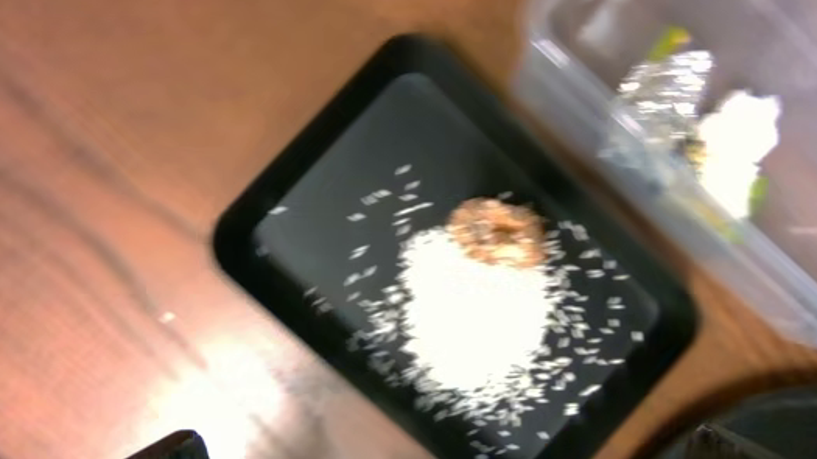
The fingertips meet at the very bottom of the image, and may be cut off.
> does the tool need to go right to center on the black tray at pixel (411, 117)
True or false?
False.
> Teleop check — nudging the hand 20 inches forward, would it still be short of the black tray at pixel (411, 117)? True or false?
False.
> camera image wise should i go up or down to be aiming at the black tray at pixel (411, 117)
Pointing the TCP at the black tray at pixel (411, 117) means moving it in the image up.
